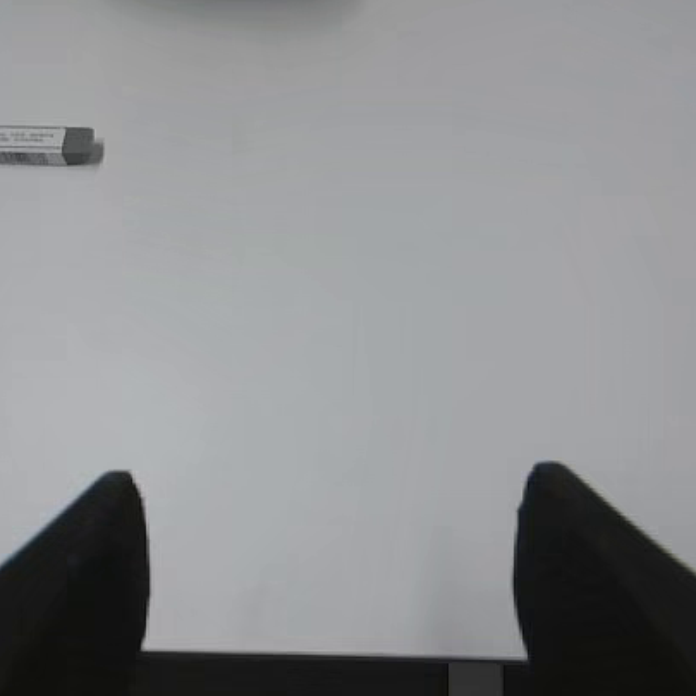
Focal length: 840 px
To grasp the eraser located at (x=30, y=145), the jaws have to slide left.
